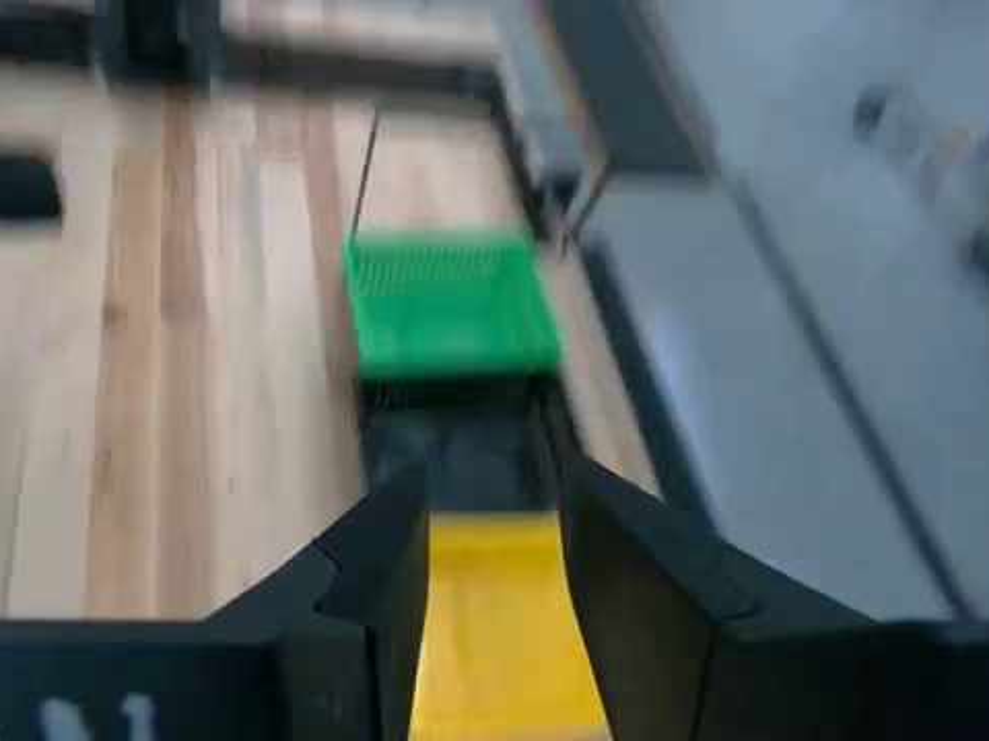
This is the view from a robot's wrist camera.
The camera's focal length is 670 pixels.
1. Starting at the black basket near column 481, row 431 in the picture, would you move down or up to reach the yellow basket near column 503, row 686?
down
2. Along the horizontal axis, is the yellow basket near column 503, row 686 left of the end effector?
no
